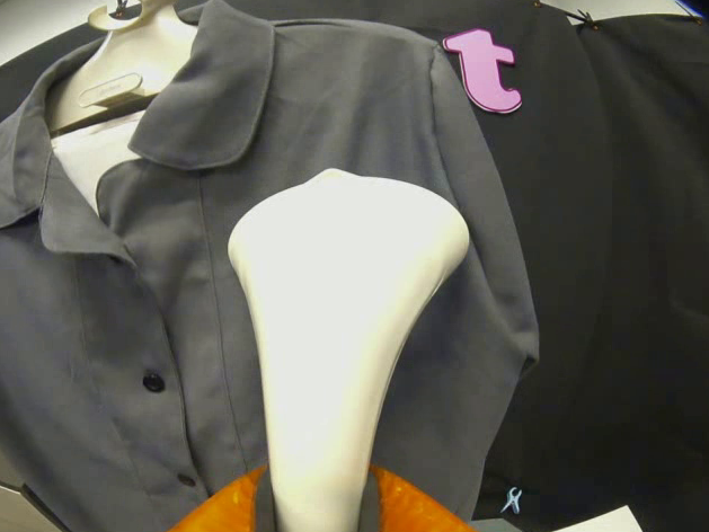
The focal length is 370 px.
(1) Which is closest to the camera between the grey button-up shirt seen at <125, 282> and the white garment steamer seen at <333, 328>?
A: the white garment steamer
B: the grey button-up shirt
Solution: A
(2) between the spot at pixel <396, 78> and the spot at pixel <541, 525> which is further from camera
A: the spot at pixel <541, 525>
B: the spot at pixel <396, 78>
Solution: A
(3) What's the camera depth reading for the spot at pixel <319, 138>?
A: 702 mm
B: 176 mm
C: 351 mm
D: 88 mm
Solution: B
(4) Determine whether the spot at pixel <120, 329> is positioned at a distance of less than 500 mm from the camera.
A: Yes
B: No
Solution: A
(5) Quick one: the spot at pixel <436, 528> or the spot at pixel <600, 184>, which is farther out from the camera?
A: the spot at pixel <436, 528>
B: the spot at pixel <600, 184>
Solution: B
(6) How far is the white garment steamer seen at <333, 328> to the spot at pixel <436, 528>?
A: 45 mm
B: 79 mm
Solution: B
